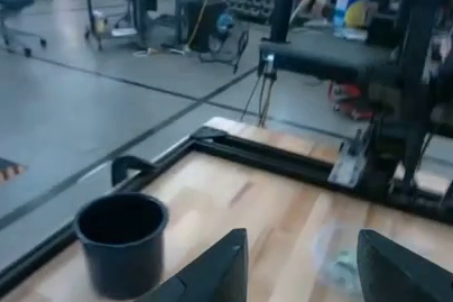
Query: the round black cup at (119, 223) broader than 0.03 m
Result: Yep
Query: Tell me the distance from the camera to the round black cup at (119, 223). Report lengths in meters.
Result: 0.459
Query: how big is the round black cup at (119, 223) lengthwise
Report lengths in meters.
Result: 0.124
